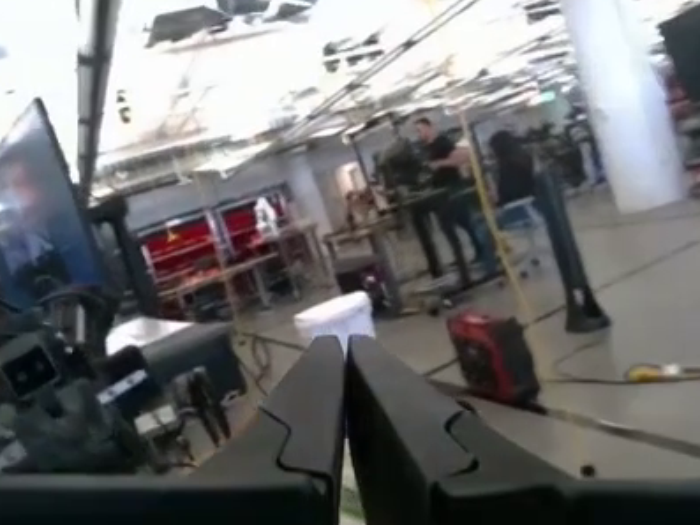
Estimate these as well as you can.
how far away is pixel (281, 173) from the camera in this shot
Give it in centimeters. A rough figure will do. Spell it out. five hundred eleven centimetres
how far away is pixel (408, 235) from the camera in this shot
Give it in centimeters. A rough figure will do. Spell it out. five hundred eighteen centimetres
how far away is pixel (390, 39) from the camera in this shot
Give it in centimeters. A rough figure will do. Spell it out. five hundred twelve centimetres
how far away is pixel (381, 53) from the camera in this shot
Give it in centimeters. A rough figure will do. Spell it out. five hundred fourteen centimetres
